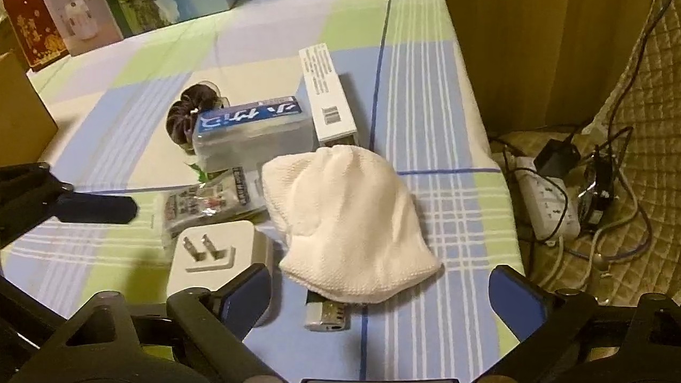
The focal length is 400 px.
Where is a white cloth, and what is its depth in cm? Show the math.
Pixel: (346, 218)
Edge pixels: (333, 147), (368, 302)
Size in pixels = √((368 - 333)² + (302 - 147)²) = 159 px
Actual size ≈ 9.0 cm
Distance from the camera = focal length × actual size / size in pixels = 400 × 9.0 / 159 = 22.6 cm
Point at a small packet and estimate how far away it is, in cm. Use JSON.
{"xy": [230, 196], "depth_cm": 26.6}
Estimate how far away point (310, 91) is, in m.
0.301
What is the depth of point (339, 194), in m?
0.218
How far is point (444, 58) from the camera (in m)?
0.380
